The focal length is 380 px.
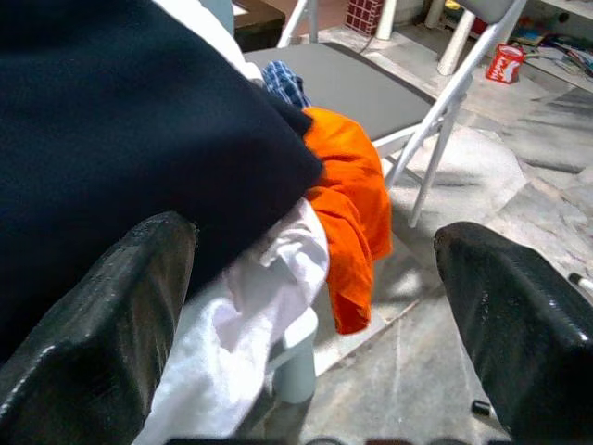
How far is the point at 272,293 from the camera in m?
0.217

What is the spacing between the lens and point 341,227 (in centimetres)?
27.3

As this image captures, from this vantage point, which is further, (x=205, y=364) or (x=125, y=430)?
(x=205, y=364)

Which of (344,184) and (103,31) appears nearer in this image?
(103,31)

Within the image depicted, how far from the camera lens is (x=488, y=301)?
0.251 ft

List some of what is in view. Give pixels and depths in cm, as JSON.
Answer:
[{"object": "black garment", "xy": [119, 120], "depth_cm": 13.1}]

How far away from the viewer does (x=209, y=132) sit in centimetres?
14.0

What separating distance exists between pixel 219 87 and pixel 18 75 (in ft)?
0.219

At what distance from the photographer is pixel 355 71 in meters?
0.812

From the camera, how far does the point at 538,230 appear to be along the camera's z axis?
1.098 metres

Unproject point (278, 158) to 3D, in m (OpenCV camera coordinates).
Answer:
(-0.008, -0.026, 0.166)

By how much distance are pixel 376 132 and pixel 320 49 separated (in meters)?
0.340

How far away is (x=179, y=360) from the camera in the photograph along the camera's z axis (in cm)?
18.4

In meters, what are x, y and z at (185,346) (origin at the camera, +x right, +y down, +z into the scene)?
(-0.055, 0.064, 0.186)

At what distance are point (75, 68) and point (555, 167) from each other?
1.530 m

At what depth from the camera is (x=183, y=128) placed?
0.450 ft

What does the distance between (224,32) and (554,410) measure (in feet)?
1.204

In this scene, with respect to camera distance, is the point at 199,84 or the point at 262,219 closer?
the point at 199,84
